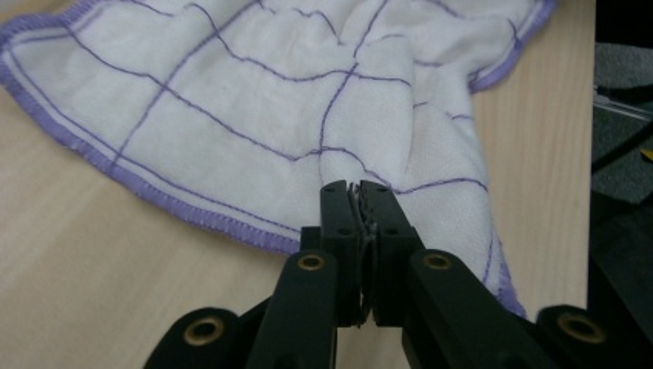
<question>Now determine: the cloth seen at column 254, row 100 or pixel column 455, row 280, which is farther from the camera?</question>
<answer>the cloth seen at column 254, row 100</answer>
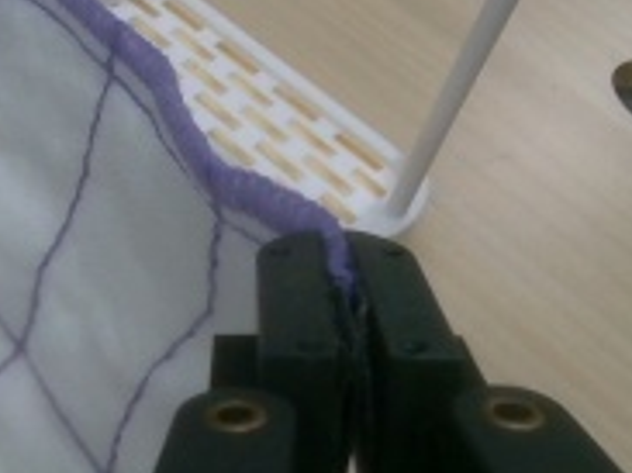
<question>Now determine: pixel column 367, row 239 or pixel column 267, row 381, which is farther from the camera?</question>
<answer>pixel column 367, row 239</answer>
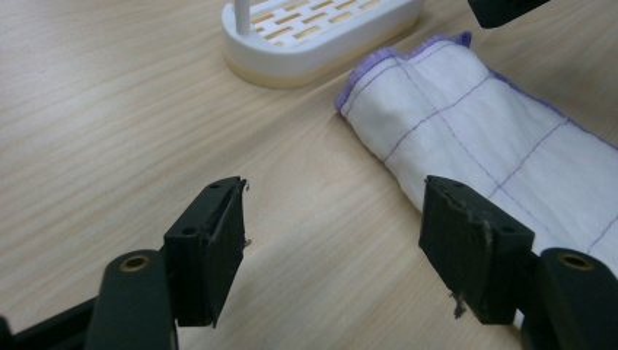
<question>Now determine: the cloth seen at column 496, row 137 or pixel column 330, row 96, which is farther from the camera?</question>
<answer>pixel column 330, row 96</answer>
